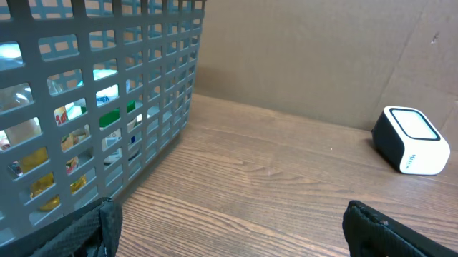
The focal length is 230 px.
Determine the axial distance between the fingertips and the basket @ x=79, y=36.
9 cm
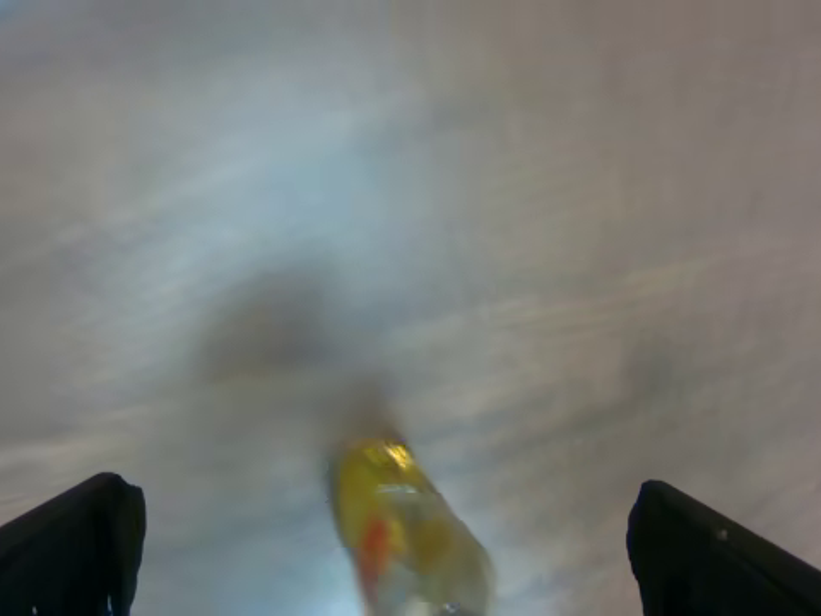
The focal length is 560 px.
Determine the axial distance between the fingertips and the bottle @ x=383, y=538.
10 cm
